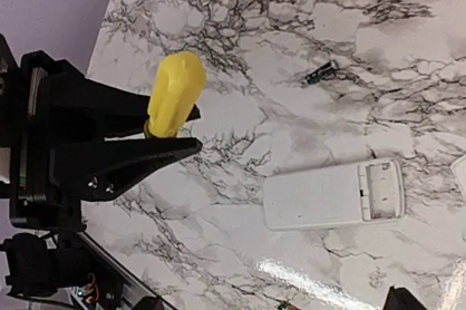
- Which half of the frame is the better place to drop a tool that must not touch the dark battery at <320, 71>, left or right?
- Left
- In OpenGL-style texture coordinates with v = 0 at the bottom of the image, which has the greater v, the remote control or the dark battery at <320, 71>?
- The dark battery
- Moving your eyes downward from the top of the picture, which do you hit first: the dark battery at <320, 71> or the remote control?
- The dark battery
